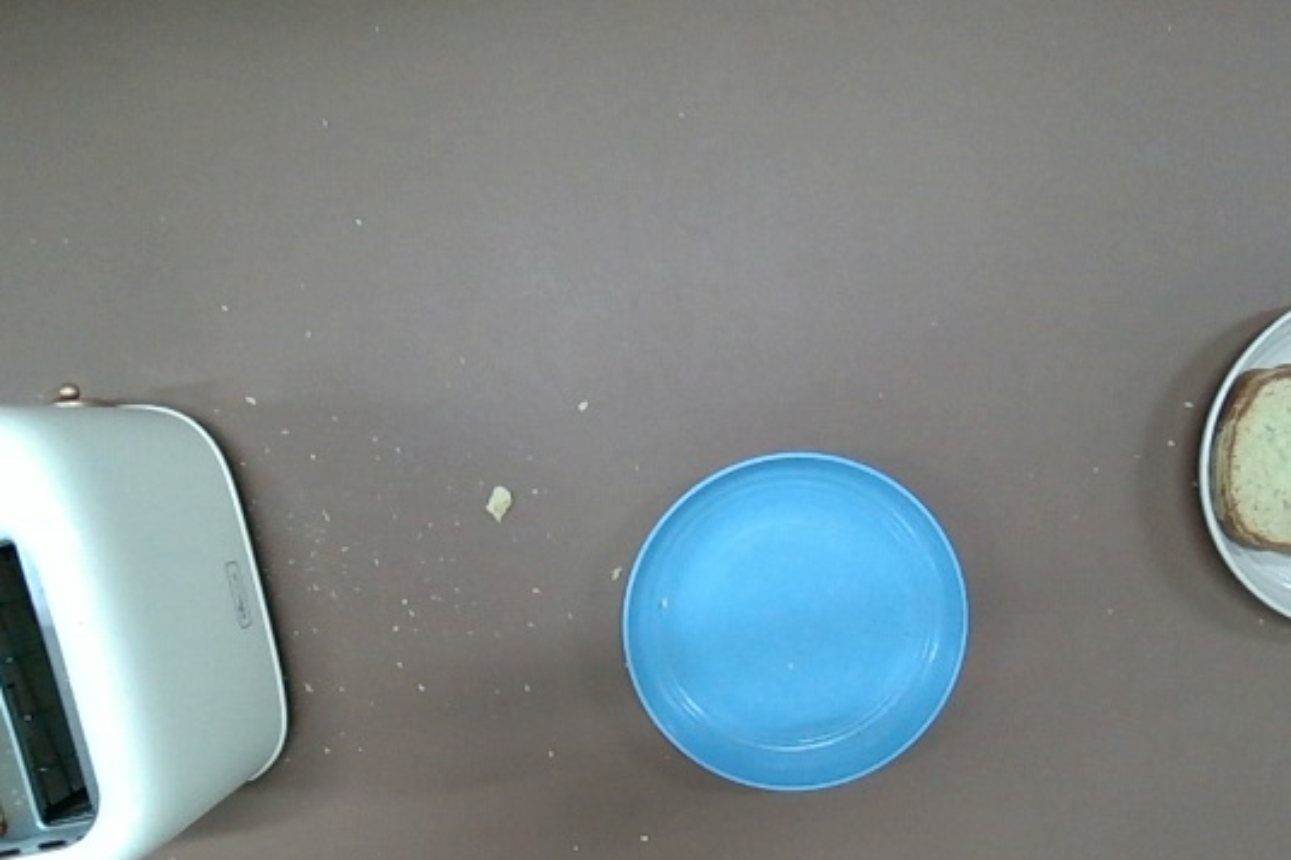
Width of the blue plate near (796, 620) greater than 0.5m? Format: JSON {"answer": false}
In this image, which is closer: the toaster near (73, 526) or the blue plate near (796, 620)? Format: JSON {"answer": "toaster"}
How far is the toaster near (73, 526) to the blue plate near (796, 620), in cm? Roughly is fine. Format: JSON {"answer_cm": 37}
